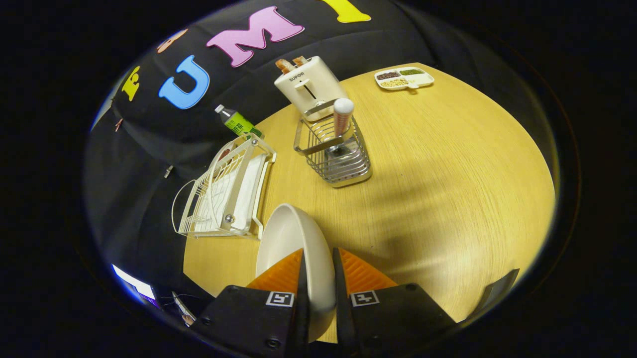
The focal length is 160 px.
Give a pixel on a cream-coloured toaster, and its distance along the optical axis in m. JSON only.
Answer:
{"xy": [310, 85], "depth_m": 0.277}

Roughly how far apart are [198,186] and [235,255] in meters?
0.42

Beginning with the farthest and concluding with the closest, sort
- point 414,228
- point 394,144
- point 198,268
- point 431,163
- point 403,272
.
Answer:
point 198,268
point 394,144
point 431,163
point 414,228
point 403,272

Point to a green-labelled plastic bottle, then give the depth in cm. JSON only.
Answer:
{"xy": [236, 122], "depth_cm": 41.7}

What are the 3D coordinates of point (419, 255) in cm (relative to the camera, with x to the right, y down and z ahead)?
(10.2, 8.4, 13.5)

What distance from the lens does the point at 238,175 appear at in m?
0.27

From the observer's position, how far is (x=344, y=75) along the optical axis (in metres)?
0.52

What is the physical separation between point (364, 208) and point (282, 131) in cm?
37.7

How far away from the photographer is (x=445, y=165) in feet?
0.54

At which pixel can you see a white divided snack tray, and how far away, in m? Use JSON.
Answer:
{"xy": [405, 75], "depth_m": 0.281}

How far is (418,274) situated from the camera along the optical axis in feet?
0.40

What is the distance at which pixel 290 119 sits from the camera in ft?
1.57

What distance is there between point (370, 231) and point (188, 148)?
45.64 inches

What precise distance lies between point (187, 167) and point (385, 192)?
4.032 feet

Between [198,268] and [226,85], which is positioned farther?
[226,85]

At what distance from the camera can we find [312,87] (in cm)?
28.2

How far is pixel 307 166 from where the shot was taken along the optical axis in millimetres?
303

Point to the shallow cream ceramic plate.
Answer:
[289, 238]

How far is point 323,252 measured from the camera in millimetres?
111

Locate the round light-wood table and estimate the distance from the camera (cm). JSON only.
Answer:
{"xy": [448, 173], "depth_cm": 15.9}

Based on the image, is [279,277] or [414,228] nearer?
[279,277]

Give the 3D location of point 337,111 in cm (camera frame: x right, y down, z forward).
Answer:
(1.0, -5.8, 10.0)
